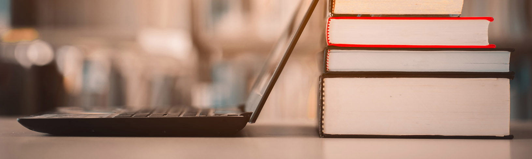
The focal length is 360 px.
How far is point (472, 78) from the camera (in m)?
0.345
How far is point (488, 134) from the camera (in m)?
0.348
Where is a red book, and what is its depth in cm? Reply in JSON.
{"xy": [408, 32], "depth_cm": 34.8}
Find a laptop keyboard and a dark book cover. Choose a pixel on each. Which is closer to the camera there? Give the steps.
Laptop keyboard: pixel (173, 112), depth ≈ 39.3 cm
Dark book cover: pixel (402, 75), depth ≈ 34.3 cm
Comparison: 34.3 < 39.3
Answer: dark book cover
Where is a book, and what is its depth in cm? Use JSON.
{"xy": [416, 106], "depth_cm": 34.7}
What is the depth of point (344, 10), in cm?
35.4
